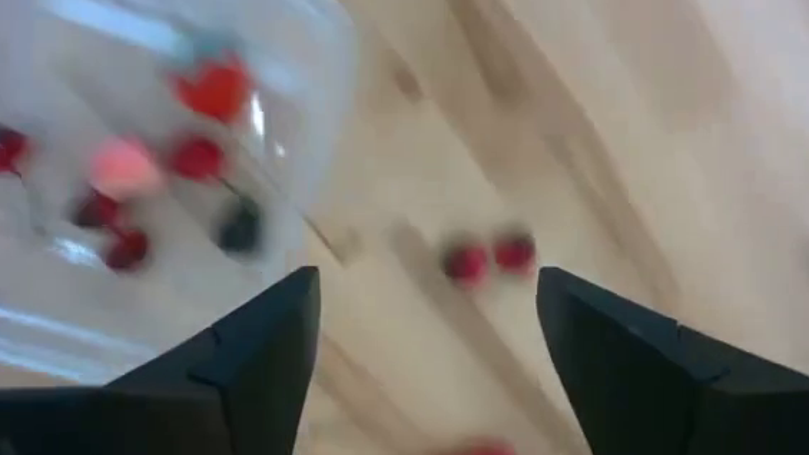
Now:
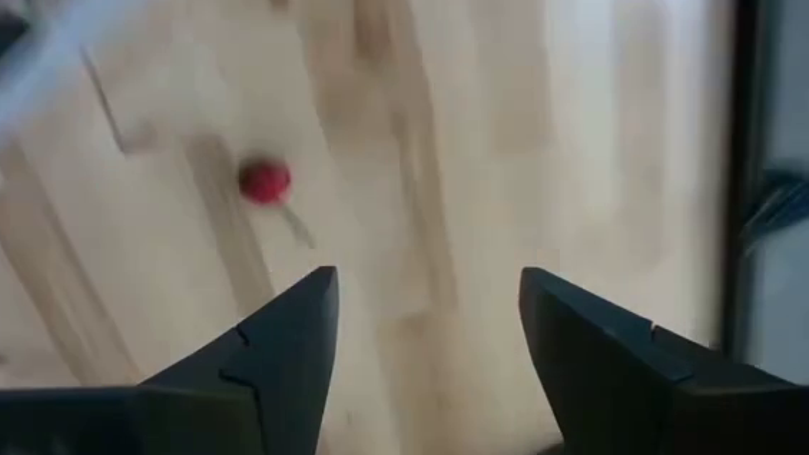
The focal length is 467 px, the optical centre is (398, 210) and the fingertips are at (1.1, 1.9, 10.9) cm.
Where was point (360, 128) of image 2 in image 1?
[521, 165]
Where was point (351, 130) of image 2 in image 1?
[515, 171]
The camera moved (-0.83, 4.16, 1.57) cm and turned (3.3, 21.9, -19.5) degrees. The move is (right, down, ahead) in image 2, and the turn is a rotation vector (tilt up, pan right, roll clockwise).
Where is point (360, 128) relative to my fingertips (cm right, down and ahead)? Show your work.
In image 1: (521, 165)
Lens distortion: small
Corrected for the turn = (521, 165) rotated by (-3.3, -21.9, 19.5) degrees = (346, 205)
Parallax in y = 205 − 128 = 77 px
Pixels from centre = 205 − 210 = -5 px
Depth = (focal length × move down − pixels from centre × move ahead) / parallax = (467 × 4.16 − (-5) × 1.57) / 77 = (1942.72 − (-7.85)) / 77 = 1950.57 / 77 = 25.3 cm
Right of the camera = (x − centre x) × depth / focal length = (360 − 398) × 25.3 / 467 = -2.1 cm
Down from the camera = (y − centre y) × depth / focal length = (128 − 210) × 25.3 / 467 = -4.4 cm
Offset = (right, down, depth) − fingertips = (-2.1, -4.4, 25.3) − (1.1, 1.9, 10.9) = (-3.2, -6.3, 14.4) cm
Between the fingers? no
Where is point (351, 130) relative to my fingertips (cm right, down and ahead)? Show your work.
In image 1: (515, 171)
Lens distortion: small
Corrected for the turn = (515, 171) rotated by (-3.3, -21.9, 19.5) degrees = (339, 209)
Parallax in y = 209 − 130 = 79 px
Pixels from centre = 209 − 210 = -1 px
Depth = (focal length × move down − pixels from centre × move ahead) / parallax = (467 × 4.16 − (-1) × 1.57) / 79 = (1942.72 − (-1.57)) / 79 = 1944.29 / 79 = 24.6 cm
Right of the camera = (x − centre x) × depth / focal length = (351 − 398) × 24.6 / 467 = -2.5 cm
Down from the camera = (y − centre y) × depth / focal length = (130 − 210) × 24.6 / 467 = -4.2 cm
Offset = (right, down, depth) − fingertips = (-2.5, -4.2, 24.6) − (1.1, 1.9, 10.9) = (-3.6, -6.1, 13.7) cm
Between the fingers? no
